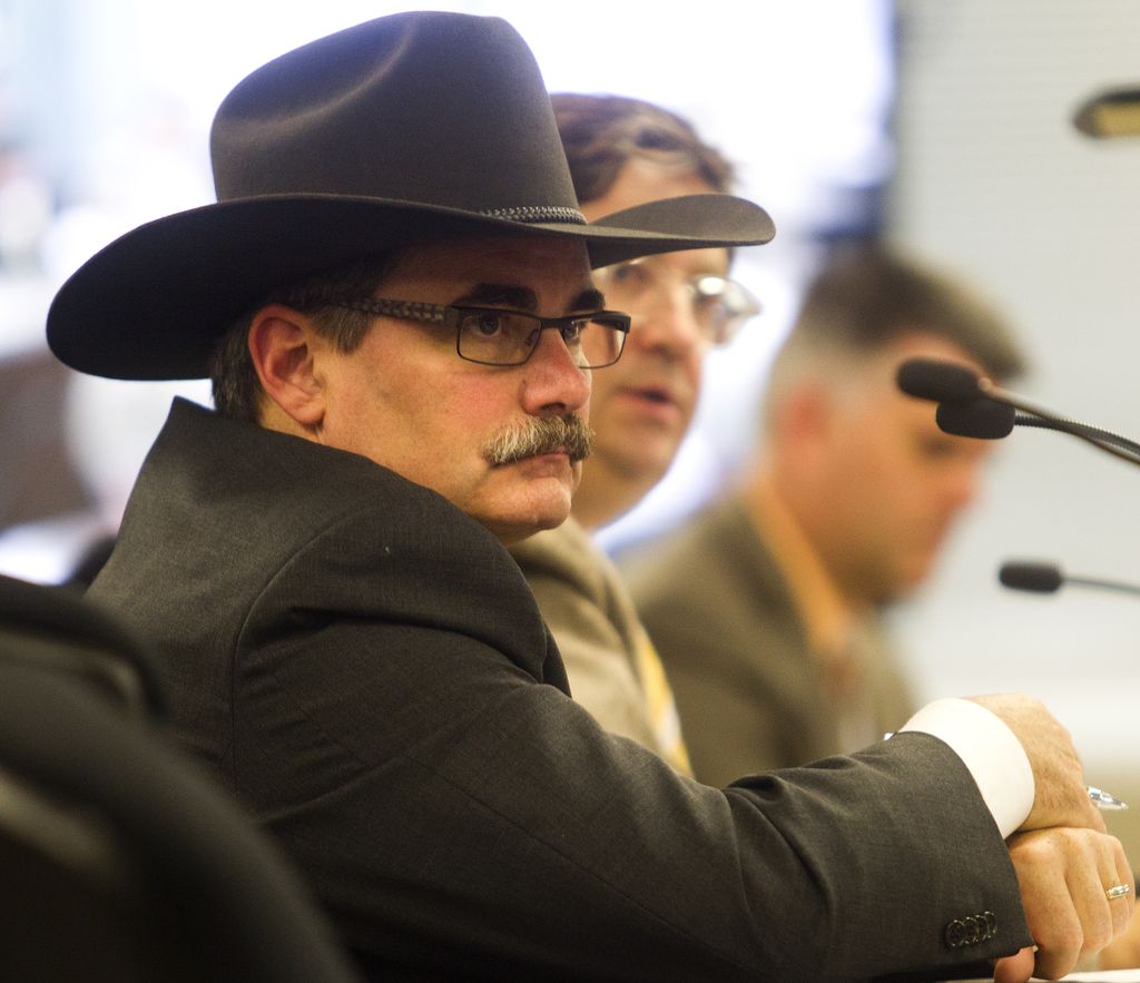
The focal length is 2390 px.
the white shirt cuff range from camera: 1.125 m
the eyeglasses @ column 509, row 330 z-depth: 1.199 m
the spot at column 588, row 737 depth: 1.048 m
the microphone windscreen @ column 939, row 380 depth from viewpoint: 1.196 m
